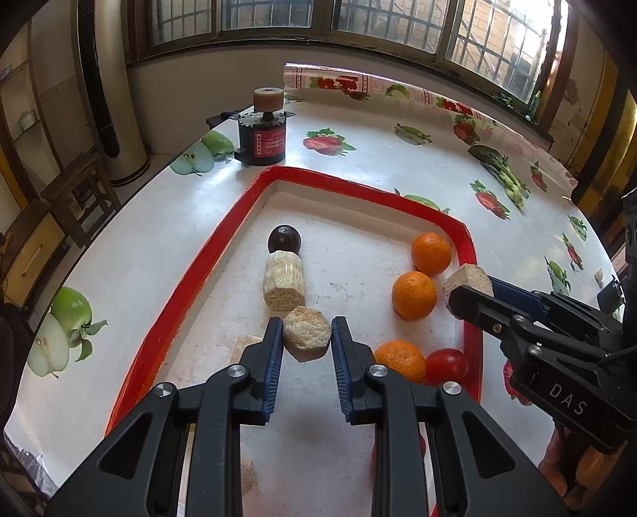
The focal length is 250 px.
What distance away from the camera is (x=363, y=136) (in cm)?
35.4

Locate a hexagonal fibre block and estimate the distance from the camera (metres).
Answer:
(307, 333), 0.112 metres

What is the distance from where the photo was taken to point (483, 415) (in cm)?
4.8

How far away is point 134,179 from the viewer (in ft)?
4.778

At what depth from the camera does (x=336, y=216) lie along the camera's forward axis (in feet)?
0.749

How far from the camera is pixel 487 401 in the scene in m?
0.131

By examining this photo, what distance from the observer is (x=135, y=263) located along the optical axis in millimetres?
177

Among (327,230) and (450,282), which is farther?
(327,230)

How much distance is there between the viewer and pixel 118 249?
0.175m

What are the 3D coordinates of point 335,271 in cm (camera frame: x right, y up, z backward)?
(2.3, -0.8, -19.2)

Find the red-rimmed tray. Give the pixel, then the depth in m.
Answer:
(191, 278), 0.151 m

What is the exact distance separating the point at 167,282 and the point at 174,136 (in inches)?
72.94

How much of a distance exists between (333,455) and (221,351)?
0.098 metres

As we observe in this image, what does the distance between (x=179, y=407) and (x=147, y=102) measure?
2.054 metres

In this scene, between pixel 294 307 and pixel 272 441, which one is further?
pixel 294 307

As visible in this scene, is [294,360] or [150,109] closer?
[294,360]

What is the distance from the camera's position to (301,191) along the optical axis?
238 millimetres

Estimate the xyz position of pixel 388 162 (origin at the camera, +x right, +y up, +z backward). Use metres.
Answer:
(0.115, 0.138, -0.310)

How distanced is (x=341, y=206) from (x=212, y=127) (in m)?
1.037
